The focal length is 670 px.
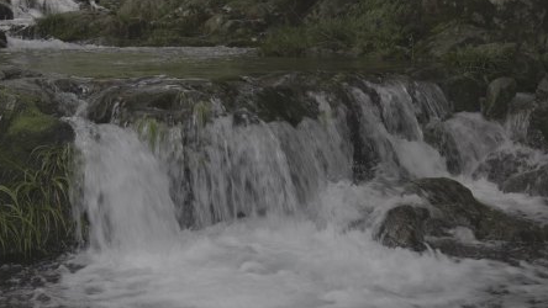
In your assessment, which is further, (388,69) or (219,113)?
(388,69)

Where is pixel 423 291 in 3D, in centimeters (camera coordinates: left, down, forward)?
(-125, 114, 557)

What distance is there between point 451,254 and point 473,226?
692 mm

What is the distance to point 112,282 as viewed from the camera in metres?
5.86

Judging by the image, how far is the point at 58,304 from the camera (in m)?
5.28

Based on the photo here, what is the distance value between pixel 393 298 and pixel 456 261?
3.45 feet

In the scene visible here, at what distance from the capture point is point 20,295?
5.45 metres

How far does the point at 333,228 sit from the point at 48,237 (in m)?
2.92

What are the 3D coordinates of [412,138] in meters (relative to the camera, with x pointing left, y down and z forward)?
(-2.02, -0.23, 9.68)

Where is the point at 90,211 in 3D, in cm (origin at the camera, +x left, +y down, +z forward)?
(184, 57, 675)

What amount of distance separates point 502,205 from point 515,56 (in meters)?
4.15

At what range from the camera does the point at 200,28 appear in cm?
1927

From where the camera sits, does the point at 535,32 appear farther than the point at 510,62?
Yes

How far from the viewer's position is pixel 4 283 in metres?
5.67

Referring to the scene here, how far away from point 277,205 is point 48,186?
2.52 meters

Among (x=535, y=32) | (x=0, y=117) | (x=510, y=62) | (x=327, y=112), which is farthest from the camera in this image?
(x=535, y=32)

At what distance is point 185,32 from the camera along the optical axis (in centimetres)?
1910

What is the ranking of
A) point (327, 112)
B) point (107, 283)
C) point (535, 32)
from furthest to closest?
1. point (535, 32)
2. point (327, 112)
3. point (107, 283)

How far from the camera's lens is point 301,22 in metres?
18.6

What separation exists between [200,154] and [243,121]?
2.67 ft

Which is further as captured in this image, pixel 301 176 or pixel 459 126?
pixel 459 126

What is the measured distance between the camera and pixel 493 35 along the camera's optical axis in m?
13.5

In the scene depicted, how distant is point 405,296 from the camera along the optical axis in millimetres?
5488
